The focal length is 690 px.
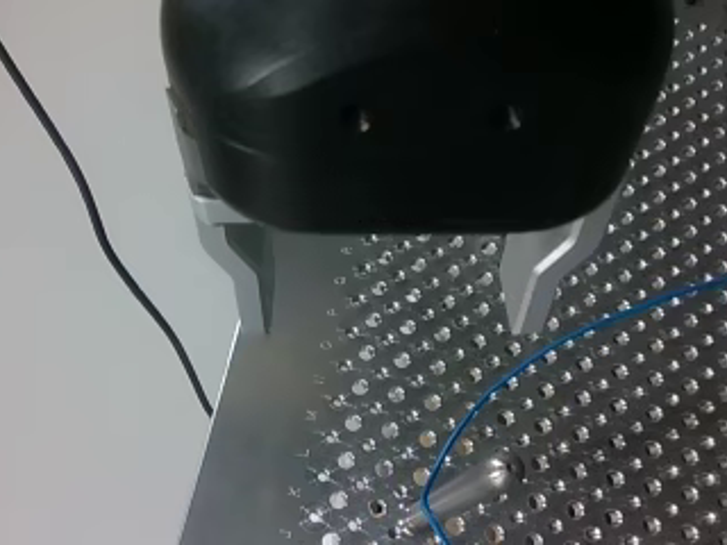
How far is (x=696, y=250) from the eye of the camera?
0.43 m

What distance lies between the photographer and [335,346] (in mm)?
381

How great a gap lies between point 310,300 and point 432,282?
73 mm

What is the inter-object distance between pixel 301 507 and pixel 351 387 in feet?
0.22

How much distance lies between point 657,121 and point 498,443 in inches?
9.84

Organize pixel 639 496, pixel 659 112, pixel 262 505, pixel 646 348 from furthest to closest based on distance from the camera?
pixel 659 112, pixel 646 348, pixel 639 496, pixel 262 505

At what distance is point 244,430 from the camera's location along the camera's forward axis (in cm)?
35.7

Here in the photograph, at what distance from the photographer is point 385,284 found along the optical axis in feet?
1.31

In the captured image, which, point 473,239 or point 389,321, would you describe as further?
point 473,239

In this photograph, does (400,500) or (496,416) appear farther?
(496,416)

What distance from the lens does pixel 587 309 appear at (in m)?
0.41

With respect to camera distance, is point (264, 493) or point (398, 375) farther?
point (398, 375)

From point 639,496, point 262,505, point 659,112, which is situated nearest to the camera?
point 262,505

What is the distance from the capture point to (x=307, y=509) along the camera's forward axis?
1.130 feet

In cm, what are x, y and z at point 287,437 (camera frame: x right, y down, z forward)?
(-4.0, 8.6, 35.8)

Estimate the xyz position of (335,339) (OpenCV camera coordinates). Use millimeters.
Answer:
(-16, 37, 383)

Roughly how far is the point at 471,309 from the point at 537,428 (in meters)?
0.07

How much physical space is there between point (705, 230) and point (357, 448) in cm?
25.6

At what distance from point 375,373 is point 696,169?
0.824 ft

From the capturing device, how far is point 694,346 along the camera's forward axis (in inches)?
15.91

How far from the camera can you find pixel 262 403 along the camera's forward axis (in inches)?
14.34

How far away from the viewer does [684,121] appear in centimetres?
47.0

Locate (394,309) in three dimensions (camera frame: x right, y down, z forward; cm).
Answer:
(1.8, 2.2, 39.9)
